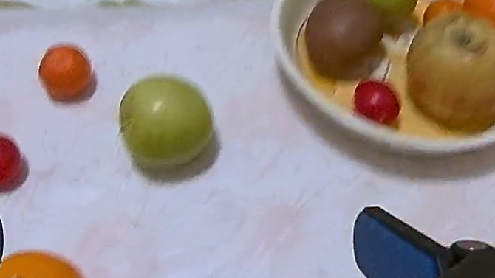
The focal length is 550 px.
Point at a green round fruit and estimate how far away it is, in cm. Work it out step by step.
Position in the image: (164, 115)
Endpoints: (120, 127), (211, 114)
Apparent span = √((211 − 120)² + (127 − 114)²) = 92 px
Physical span ≈ 5.2 cm
Distance from the camera = focal length × physical span / apparent span = 550 × 5.2 / 92 = 31.1 cm
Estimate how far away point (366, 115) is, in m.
0.325
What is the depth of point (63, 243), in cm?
30.1
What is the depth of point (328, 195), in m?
0.312
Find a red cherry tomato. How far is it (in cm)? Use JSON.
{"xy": [377, 102], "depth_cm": 32.4}
